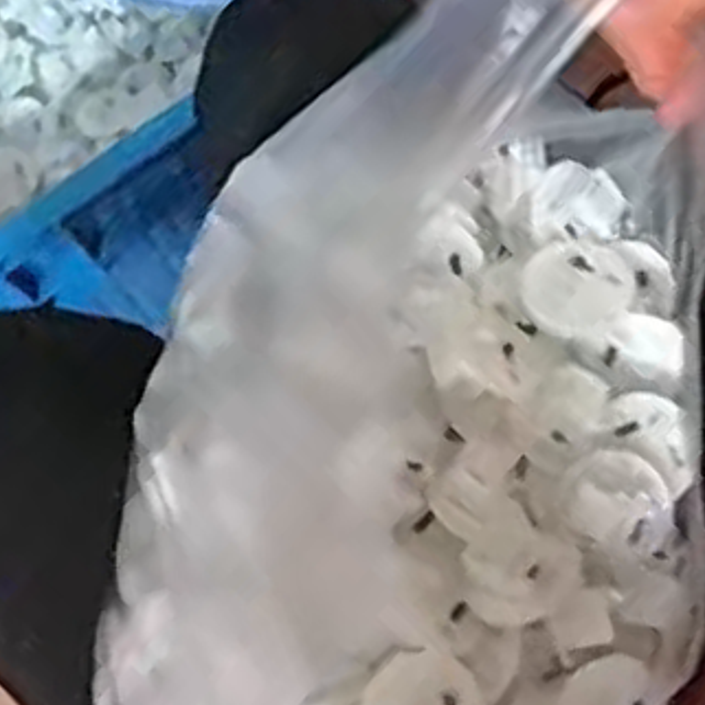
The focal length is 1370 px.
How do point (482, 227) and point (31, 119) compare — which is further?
point (31, 119)

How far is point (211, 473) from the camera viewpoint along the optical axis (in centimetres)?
39.4

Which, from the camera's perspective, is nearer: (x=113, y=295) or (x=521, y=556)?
(x=521, y=556)

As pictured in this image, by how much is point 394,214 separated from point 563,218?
0.176ft

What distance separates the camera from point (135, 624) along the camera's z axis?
40.0 centimetres

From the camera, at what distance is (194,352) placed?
16.92 inches

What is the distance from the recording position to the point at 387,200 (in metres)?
0.430

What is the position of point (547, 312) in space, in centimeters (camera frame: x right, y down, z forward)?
(5.8, -1.2, 40.2)

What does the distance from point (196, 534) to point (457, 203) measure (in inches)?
5.05

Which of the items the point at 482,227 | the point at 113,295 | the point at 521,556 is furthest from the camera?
the point at 113,295

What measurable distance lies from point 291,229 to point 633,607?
155 mm

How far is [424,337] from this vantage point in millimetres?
397

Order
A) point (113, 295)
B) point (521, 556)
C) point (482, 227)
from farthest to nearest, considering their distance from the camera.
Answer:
1. point (113, 295)
2. point (482, 227)
3. point (521, 556)

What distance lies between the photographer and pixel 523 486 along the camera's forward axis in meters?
0.400

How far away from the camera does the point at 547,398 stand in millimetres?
394

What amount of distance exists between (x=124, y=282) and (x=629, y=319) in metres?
0.376

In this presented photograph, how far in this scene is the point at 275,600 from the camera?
38.6cm

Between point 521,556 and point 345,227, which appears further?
point 345,227

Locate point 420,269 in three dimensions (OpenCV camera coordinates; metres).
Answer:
(0.021, -0.025, 0.416)

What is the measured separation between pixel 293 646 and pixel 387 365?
82 millimetres

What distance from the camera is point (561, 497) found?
1.308 ft

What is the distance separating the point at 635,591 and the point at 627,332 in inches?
2.93

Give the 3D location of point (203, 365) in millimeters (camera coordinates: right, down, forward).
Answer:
(-45, 4, 423)
